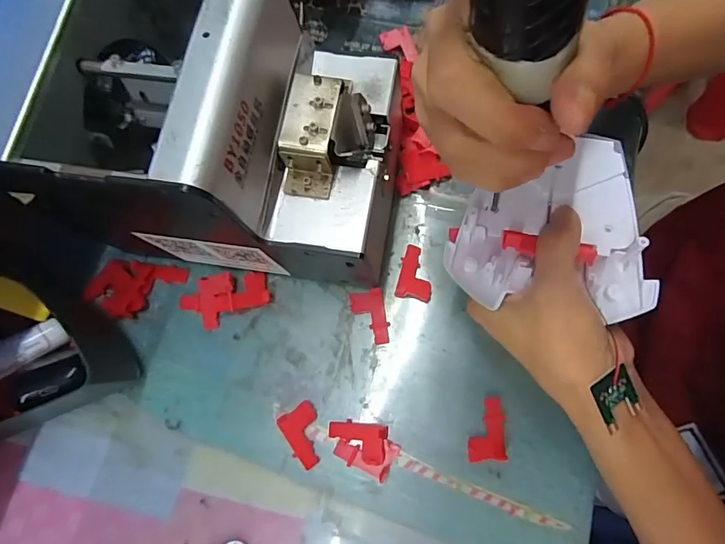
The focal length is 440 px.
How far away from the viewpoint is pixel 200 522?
28.8cm

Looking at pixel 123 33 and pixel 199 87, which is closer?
pixel 199 87

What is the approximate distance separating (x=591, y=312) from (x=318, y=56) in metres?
0.21

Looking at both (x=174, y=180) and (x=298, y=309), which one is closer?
(x=174, y=180)

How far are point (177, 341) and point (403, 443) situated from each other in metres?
0.17

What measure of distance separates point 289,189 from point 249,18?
8.1 cm

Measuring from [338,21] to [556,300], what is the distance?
0.979ft

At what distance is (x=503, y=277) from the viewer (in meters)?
0.23

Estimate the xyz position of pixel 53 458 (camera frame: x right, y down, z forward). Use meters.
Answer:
(-0.200, 0.122, 0.311)

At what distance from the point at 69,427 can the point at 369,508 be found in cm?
20.6

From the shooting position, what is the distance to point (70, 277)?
32.9 cm

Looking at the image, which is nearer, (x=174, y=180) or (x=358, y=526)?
(x=174, y=180)

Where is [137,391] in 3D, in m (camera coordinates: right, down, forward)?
(-0.149, 0.080, 0.314)

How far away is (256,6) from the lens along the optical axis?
0.673 ft

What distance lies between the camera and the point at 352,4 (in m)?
0.37

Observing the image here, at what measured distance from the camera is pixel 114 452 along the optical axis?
30.5 centimetres

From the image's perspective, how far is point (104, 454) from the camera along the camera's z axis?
1.003 feet

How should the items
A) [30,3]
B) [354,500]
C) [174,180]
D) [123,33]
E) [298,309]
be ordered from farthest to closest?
[298,309] → [354,500] → [123,33] → [30,3] → [174,180]

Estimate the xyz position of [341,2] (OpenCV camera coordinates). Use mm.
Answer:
(-16, -228, 377)

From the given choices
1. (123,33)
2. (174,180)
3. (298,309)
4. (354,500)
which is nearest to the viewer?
(174,180)

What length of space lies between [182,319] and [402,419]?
167mm

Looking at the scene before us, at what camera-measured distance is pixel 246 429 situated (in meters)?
0.30

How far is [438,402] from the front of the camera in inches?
11.19
